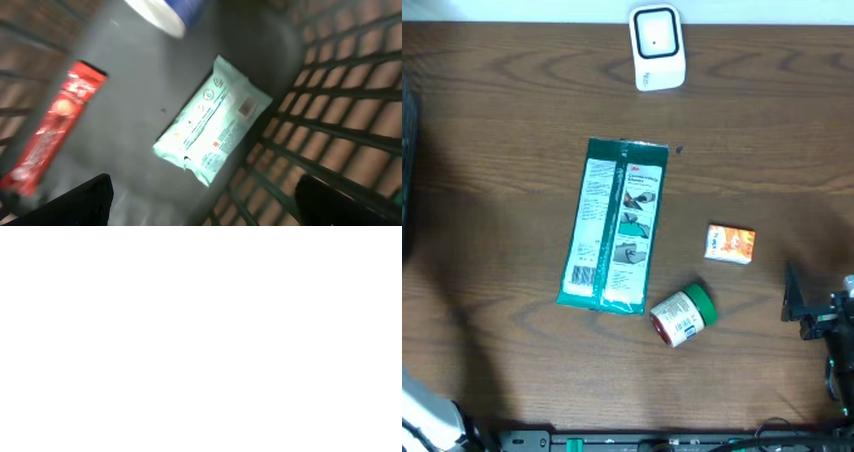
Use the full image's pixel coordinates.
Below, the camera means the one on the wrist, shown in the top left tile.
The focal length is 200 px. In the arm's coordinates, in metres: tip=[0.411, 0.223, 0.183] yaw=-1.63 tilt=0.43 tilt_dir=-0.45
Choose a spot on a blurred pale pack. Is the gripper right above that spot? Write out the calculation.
Blurred pale pack: pixel (210, 122)
Where the gripper would land: (180, 135)
Error right in the image: about 0.035 m
Error up in the image: about 0.014 m
Image right, in the arm's axes = (cos(yaw), sin(yaw)) = (cos(-1.63), sin(-1.63)) = (-0.059, -0.998)
Image up, in the arm's axes = (-sin(yaw), cos(yaw)) = (0.998, -0.059)
Move = error right * image right + error up * image up = 0.035 * (-0.059, -0.998) + 0.014 * (0.998, -0.059) = (0.012, -0.036) m
Goal = tip + move = (0.411, 0.223) + (0.012, -0.036) = (0.423, 0.187) m
Length of the move = sqrt(0.012^2 + (-0.036)^2) = 0.038 m
Lined up (within 0.02 m)? 0.038 >= 0.02, so no
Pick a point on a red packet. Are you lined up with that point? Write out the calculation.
Red packet: pixel (53, 128)
Where the gripper would land: (180, 135)
Error right in the image: about -0.141 m
Error up in the image: about 0.007 m
Image right, in the arm's axes = (cos(yaw), sin(yaw)) = (cos(-1.63), sin(-1.63)) = (-0.059, -0.998)
Image up, in the arm's axes = (-sin(yaw), cos(yaw)) = (0.998, -0.059)
Move = error right * image right + error up * image up = -0.141 * (-0.059, -0.998) + 0.007 * (0.998, -0.059) = (0.015, 0.140) m
Goal = tip + move = (0.411, 0.223) + (0.015, 0.140) = (0.426, 0.363) m
Length of the move = sqrt(0.015^2 + 0.140^2) = 0.141 m
Lined up (within 0.02 m)? 0.141 >= 0.02, so no
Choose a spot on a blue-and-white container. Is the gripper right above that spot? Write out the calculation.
Blue-and-white container: pixel (166, 12)
Where the gripper would land: (180, 135)
Error right in the image: about -0.016 m
Error up in the image: about 0.121 m
Image right, in the arm's axes = (cos(yaw), sin(yaw)) = (cos(-1.63), sin(-1.63)) = (-0.059, -0.998)
Image up, in the arm's axes = (-sin(yaw), cos(yaw)) = (0.998, -0.059)
Move = error right * image right + error up * image up = -0.016 * (-0.059, -0.998) + 0.121 * (0.998, -0.059) = (0.122, 0.009) m
Goal = tip + move = (0.411, 0.223) + (0.122, 0.009) = (0.533, 0.232) m
Length of the move = sqrt(0.122^2 + 0.009^2) = 0.122 m
Lined up (within 0.02 m)? 0.122 >= 0.02, so no
